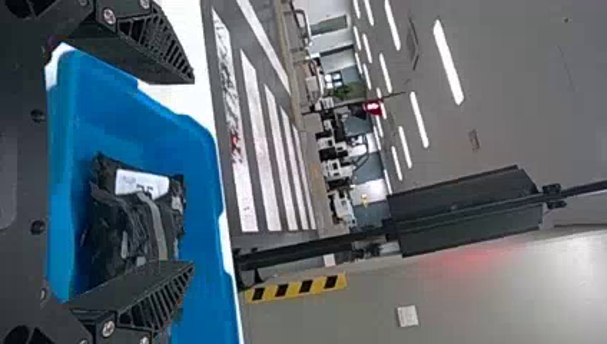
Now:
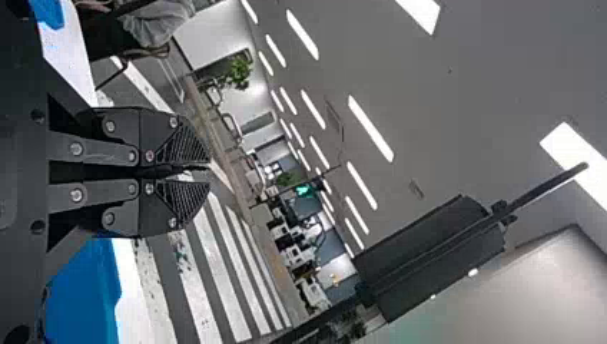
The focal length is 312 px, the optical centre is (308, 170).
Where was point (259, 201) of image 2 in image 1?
[313, 110]
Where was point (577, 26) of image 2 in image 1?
out of view
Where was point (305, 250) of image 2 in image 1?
[345, 166]
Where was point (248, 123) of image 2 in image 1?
[320, 24]
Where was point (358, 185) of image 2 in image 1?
[416, 119]
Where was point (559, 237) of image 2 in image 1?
[604, 231]
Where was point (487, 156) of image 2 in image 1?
[566, 129]
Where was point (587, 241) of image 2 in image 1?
out of view
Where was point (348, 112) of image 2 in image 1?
[430, 39]
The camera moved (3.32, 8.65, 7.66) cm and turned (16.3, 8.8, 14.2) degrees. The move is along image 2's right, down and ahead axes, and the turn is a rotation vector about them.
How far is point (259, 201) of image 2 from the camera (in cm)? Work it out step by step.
Match in image 1: (313, 110)
Lens distortion: small
Without the rotation = (313, 110) rotated by (-16.3, -8.8, -14.2) degrees = (261, 205)
Disparity in y = 205 - 201 = 4 px, too small to triangulate
Depth ≈ 746.2 cm
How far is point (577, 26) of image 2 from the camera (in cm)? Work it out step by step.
Match in image 1: out of view, so can't triangulate
Depth ≈ 163.0 cm
